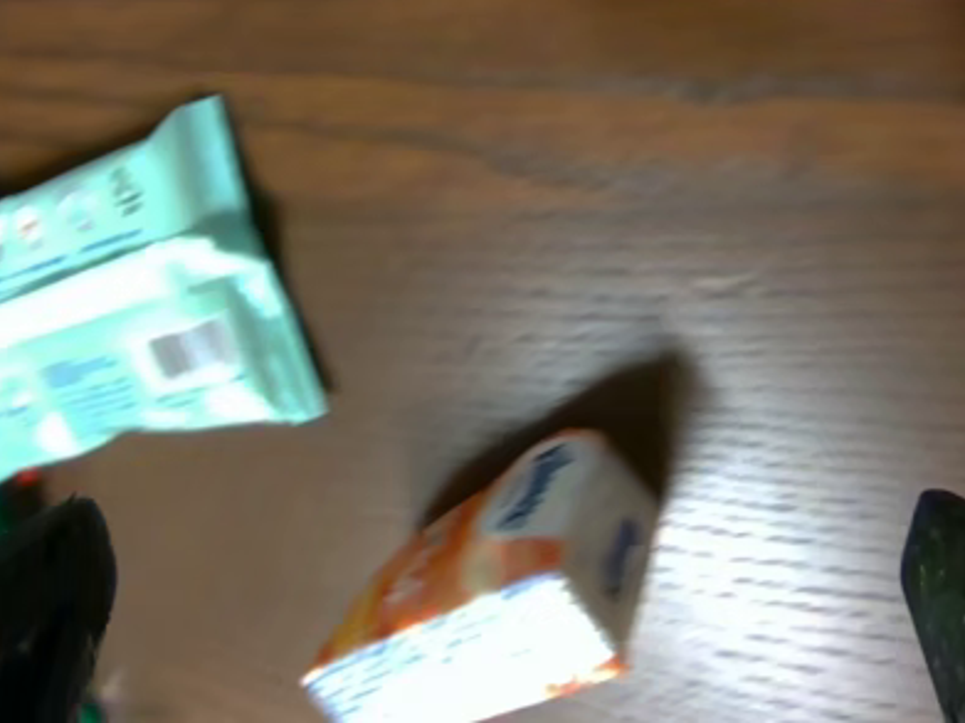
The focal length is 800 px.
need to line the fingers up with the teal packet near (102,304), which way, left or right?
Left
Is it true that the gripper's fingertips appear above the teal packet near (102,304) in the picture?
No
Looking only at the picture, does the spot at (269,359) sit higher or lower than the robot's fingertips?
Higher
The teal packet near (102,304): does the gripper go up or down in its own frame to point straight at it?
Down
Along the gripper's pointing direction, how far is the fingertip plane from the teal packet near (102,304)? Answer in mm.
117 mm
